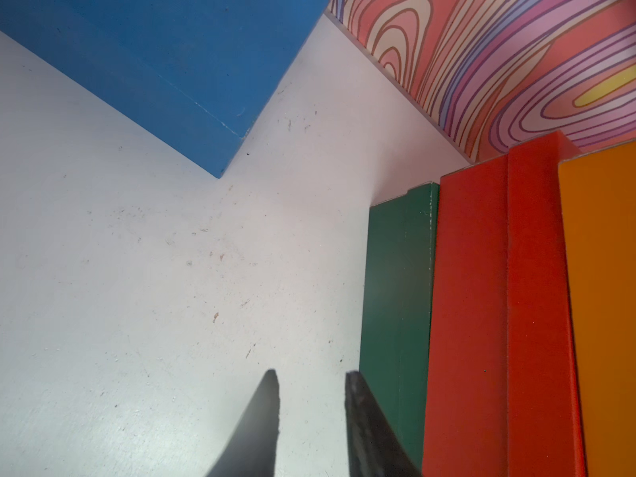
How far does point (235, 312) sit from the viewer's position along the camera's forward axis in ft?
1.00

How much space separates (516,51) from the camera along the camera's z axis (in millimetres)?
433

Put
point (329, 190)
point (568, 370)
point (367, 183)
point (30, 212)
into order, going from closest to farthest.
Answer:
point (568, 370)
point (30, 212)
point (329, 190)
point (367, 183)

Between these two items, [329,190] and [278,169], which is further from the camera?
[329,190]

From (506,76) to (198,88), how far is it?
519 mm

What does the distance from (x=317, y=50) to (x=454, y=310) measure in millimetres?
400

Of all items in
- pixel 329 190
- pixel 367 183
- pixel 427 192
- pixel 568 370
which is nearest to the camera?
pixel 568 370

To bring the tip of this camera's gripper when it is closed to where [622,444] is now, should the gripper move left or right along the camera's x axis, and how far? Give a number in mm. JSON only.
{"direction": "right", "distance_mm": 192}

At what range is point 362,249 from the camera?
0.41m

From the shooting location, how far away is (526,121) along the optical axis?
20.49 inches

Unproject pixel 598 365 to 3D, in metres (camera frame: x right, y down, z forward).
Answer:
(0.188, 0.080, 0.186)

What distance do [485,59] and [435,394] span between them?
0.50m

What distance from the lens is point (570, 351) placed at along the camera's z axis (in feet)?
0.64

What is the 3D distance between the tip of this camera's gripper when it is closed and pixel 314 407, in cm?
28.8

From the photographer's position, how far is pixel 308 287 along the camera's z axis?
35.8cm

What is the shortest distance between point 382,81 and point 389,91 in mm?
21

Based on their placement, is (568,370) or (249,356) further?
(249,356)

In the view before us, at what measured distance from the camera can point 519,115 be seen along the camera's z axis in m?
0.52

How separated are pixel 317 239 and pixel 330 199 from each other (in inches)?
2.46

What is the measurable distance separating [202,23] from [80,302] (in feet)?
0.83

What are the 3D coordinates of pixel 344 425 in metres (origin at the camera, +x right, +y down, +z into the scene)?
(0.035, 0.233, 0.358)

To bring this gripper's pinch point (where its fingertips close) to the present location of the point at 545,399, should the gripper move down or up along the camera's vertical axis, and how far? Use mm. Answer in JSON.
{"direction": "down", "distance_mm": 61}

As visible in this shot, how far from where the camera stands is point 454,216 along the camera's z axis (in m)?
0.30

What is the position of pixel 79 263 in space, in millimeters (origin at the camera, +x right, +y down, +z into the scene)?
(-224, 22, 242)

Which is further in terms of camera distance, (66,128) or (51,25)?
(66,128)

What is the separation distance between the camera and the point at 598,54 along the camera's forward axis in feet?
1.32

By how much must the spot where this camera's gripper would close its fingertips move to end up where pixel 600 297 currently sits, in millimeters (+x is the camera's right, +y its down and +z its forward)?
(197, -11, 94)
